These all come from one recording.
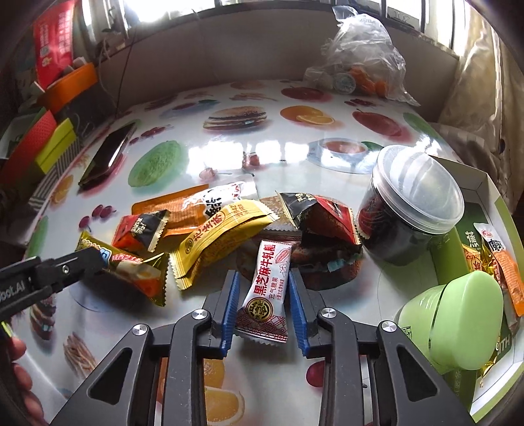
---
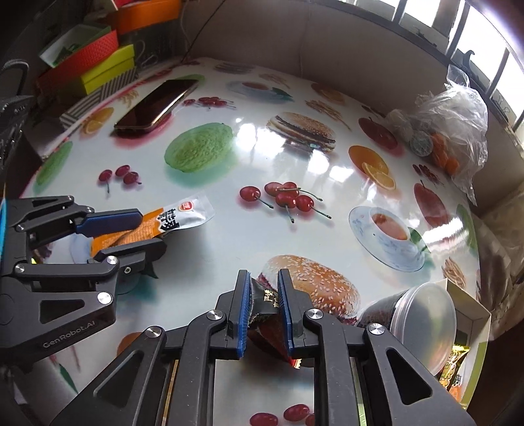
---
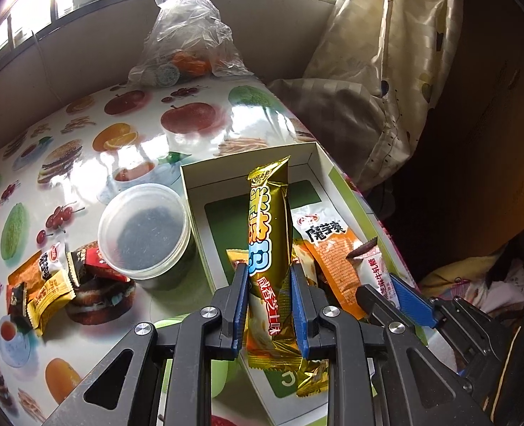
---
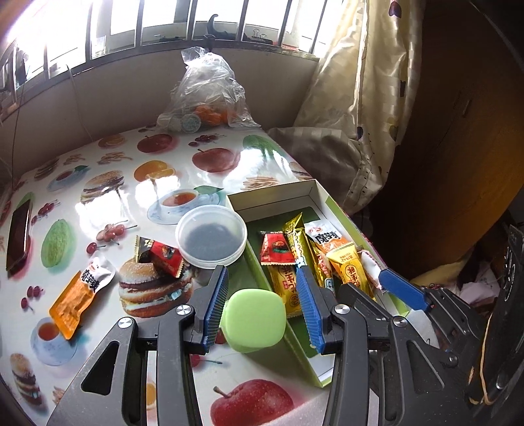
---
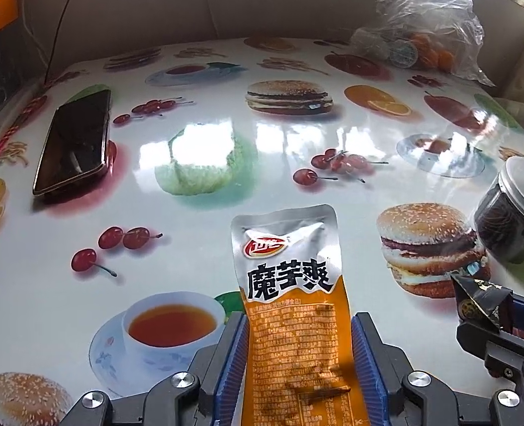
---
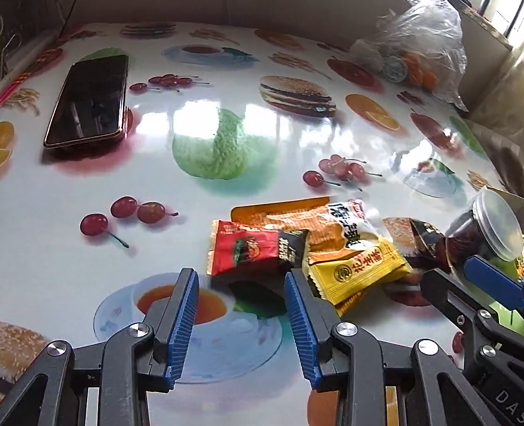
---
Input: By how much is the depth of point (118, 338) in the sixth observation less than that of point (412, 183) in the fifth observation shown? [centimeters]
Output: 16.8 cm
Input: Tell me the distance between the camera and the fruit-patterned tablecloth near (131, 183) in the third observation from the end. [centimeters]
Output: 29.1 cm
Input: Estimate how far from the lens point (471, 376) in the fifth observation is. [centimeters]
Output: 13.4 cm
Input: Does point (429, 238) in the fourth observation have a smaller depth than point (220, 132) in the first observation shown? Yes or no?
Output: no
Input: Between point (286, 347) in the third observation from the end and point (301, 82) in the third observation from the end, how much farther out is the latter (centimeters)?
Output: 40.2 cm
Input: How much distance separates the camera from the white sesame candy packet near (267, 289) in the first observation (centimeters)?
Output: 10.7 cm
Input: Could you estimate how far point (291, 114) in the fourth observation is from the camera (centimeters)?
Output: 66.7 cm
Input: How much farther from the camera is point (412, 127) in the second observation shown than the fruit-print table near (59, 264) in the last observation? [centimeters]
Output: 11.8 cm
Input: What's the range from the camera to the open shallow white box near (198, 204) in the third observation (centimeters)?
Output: 20.7 cm
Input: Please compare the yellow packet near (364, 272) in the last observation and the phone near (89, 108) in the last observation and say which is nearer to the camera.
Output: the yellow packet
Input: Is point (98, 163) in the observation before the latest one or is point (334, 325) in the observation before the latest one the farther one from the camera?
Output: point (98, 163) in the observation before the latest one
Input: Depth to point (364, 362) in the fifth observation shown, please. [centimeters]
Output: 8.8 cm
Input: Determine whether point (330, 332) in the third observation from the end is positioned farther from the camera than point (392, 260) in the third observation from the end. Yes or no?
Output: no
